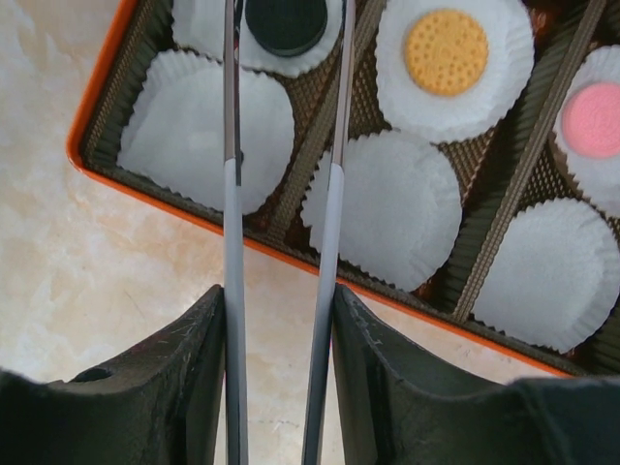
<question>Say the depth of the black cookie located at (286, 21).</question>
<answer>It's about 23.6 cm away.</answer>
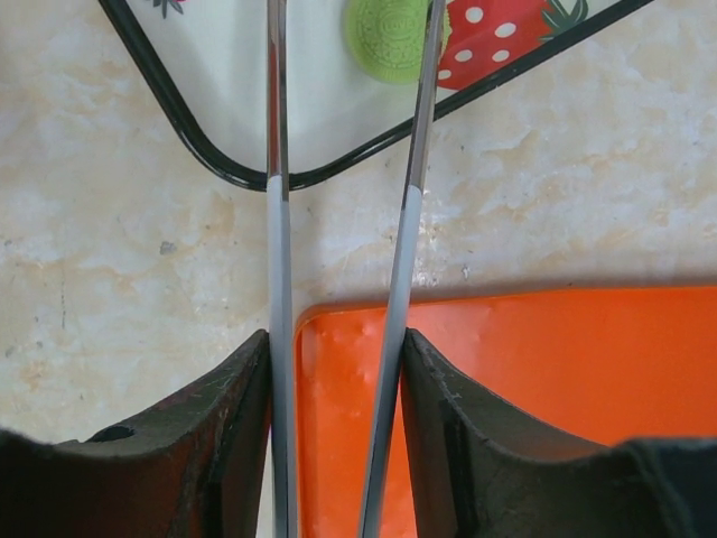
<question>Say the depth of the green cookie located at (391, 38).</question>
<answer>It's about 20.3 cm away.</answer>
